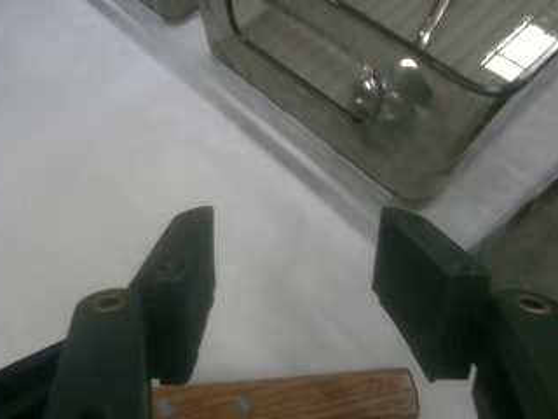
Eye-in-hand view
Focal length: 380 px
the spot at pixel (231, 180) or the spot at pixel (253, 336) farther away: the spot at pixel (231, 180)
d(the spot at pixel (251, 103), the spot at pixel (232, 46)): 0.03 metres
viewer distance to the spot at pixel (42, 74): 0.22 metres
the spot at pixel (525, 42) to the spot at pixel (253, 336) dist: 0.21 metres
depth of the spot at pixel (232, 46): 0.19 metres
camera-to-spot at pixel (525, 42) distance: 0.21 metres
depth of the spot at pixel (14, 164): 0.19 metres
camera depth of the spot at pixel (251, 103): 0.20 metres
